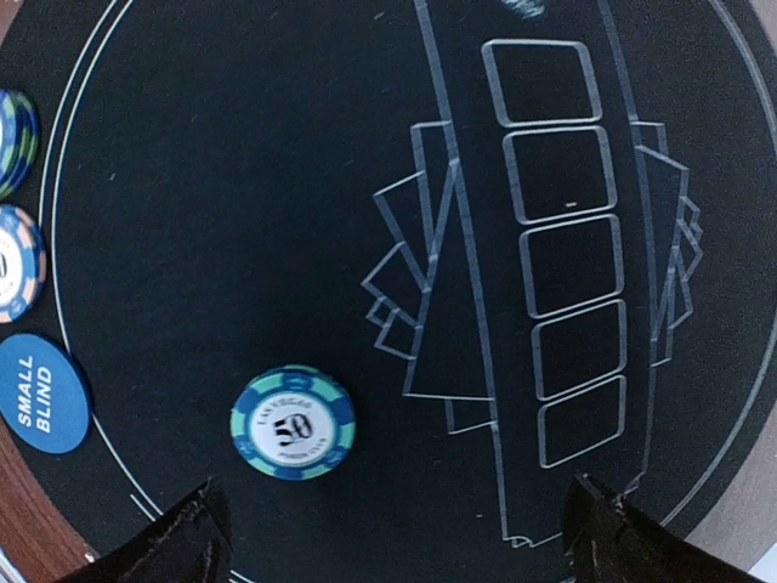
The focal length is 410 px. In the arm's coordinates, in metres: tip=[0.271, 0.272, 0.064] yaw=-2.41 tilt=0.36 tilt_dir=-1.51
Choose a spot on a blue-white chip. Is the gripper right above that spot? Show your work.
Blue-white chip: at (293, 415)
Where the gripper would land: (368, 425)
Error right in the image ≈ -0.025 m
Error up in the image ≈ 0.011 m
Image right, in the arm's axes = (cos(yaw), sin(yaw)) = (cos(-2.41), sin(-2.41)) = (-0.744, -0.668)
Image up, in the arm's axes = (-sin(yaw), cos(yaw)) = (0.668, -0.744)
Move = error right * image right + error up * image up = -0.025 * (-0.744, -0.668) + 0.011 * (0.668, -0.744) = (0.026, 0.009) m
Target = tip + move = (0.271, 0.272) + (0.026, 0.009) = (0.297, 0.281) m
Distance to move = sqrt(0.026^2 + 0.009^2) = 0.028 m
Lined up (within 0.02 m)? 0.028 >= 0.02, so no
